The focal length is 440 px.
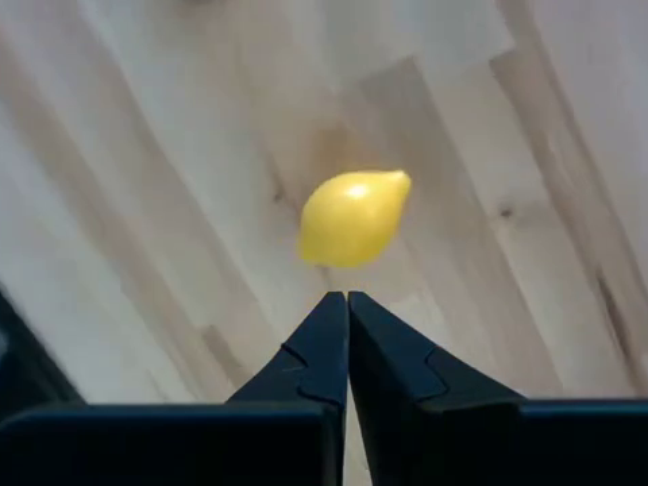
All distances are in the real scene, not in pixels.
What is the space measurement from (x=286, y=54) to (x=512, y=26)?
10.7 centimetres

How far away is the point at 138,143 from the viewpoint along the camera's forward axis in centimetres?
23.3

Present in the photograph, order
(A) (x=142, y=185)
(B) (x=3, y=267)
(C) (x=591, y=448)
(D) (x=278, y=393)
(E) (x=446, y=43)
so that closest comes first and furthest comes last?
1. (C) (x=591, y=448)
2. (D) (x=278, y=393)
3. (E) (x=446, y=43)
4. (A) (x=142, y=185)
5. (B) (x=3, y=267)

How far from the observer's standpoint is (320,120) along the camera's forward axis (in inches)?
8.82

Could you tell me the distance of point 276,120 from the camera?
225 mm

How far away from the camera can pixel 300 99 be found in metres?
0.222

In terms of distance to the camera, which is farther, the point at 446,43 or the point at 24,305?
the point at 24,305

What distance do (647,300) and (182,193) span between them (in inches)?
10.14

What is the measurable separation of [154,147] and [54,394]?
181 mm

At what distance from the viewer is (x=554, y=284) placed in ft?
0.790

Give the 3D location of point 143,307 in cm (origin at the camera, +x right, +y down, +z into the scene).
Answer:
(-10.8, 3.8, 26.1)

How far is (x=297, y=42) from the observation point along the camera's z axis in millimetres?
214

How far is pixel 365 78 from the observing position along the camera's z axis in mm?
217

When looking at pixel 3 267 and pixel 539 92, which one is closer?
pixel 539 92

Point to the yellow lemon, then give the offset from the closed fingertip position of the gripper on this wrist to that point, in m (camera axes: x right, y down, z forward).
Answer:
(351,218), offset (0.005, -0.029, 0.091)

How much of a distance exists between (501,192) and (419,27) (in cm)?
9.1

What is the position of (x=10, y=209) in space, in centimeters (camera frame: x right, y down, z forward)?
(-18.2, -1.9, 24.9)

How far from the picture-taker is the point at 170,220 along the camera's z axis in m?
0.244
